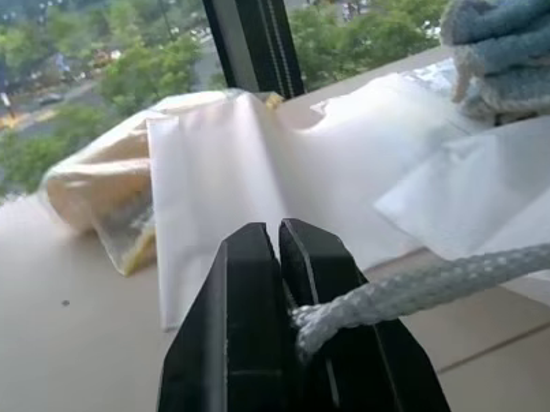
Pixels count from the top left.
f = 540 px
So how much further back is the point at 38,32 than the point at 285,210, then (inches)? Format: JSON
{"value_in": 26.0}

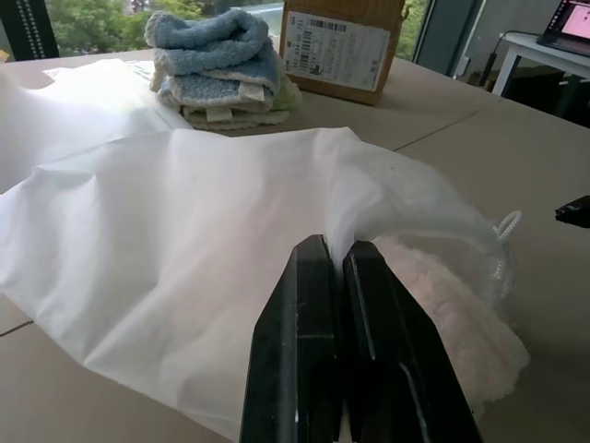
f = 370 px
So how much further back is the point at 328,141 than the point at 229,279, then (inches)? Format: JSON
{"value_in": 1.3}

